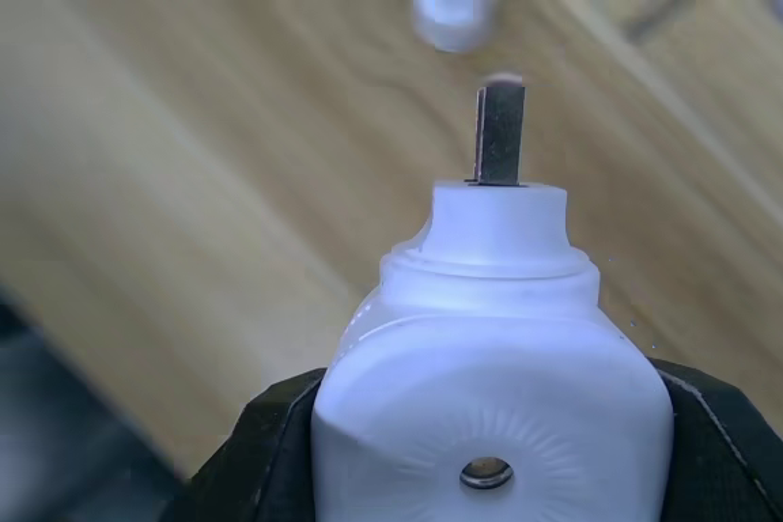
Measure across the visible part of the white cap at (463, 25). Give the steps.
True size ≈ 2.8 cm
Edge pixels: (415, 25), (491, 25)
Size in the image = 491 - 415 = 76 px
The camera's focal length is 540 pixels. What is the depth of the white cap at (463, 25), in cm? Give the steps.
Depth = focal length * true size / size in the image = 540 * 2.8 / 76 = 19.9 cm
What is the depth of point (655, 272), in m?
0.20
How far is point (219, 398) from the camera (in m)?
0.20
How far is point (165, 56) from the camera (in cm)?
19.4
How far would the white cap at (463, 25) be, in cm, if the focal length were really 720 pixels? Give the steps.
Depth = focal length * true size / size in the image = 720 * 2.8 / 76 = 26.5 cm
